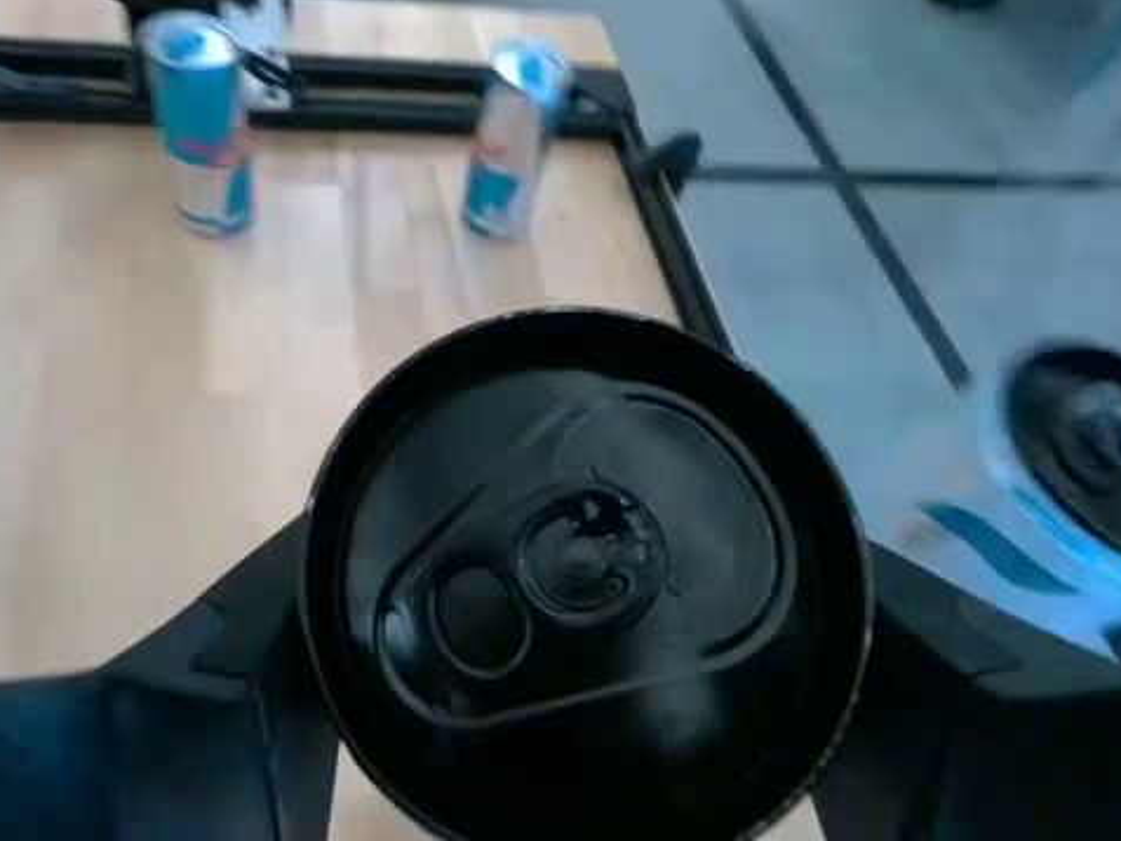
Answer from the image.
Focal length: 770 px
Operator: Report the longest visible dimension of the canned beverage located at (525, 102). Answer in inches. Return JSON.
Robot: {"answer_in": 5.2}
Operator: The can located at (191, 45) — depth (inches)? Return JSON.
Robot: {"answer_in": 16.9}
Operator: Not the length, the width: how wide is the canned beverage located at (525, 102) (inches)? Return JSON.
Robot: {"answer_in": 1.8}
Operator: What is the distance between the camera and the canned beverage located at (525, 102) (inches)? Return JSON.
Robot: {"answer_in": 18.6}
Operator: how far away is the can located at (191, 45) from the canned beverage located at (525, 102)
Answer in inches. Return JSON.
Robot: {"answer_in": 7.7}
